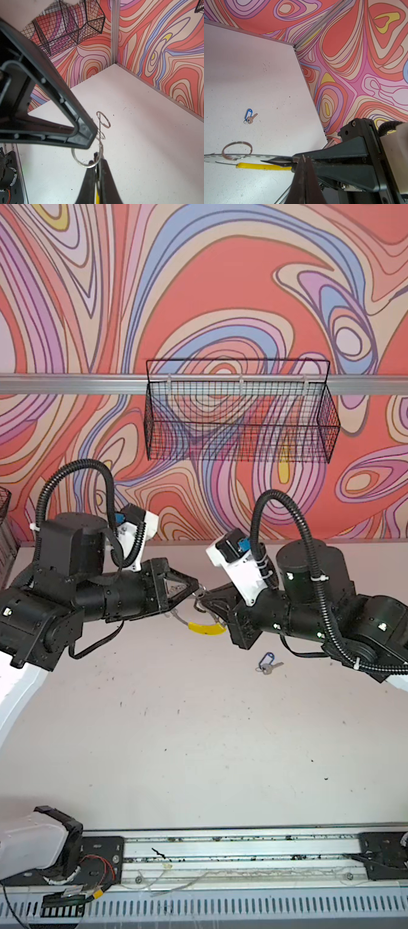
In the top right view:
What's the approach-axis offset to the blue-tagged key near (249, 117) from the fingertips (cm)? 32.6 centimeters
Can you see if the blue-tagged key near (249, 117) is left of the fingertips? yep
